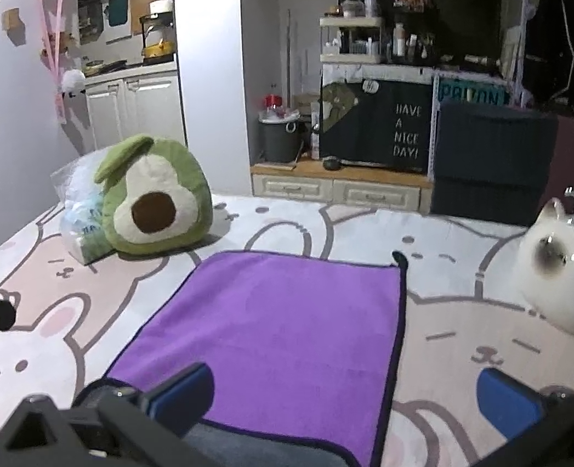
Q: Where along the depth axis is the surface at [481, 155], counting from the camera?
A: 114 centimeters
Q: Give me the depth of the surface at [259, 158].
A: 249 centimeters
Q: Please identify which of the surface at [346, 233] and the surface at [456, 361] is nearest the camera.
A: the surface at [456, 361]
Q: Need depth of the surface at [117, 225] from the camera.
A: 59 centimeters
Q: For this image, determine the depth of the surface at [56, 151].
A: 117 centimeters
